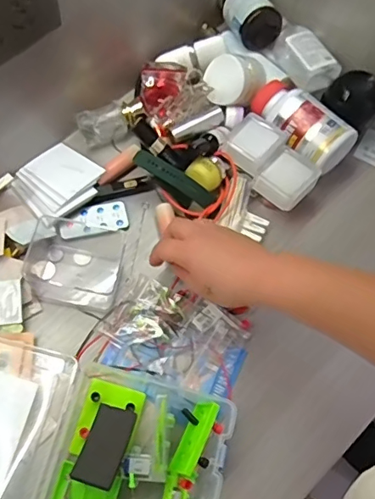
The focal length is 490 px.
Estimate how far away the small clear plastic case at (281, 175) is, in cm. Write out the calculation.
Edges: (305, 160), (267, 203)
Real size parallel to the image plane: about 6.8 cm
Size in the image = sqrt((305 - 267)^2 + (203 - 160)^2) = 57 px
Distance = focal length * real size / size in the image = 490 * 6.8 / 57 = 58.5 cm
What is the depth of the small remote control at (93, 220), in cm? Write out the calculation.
Edges: (58, 227), (128, 215)
Real size parallel to the image plane: about 8.8 cm
Size in the image = sqrt((128 - 58)^2 + (227 - 215)^2) = 71 px
Distance = focal length * real size / size in the image = 490 * 8.8 / 71 = 60.7 cm
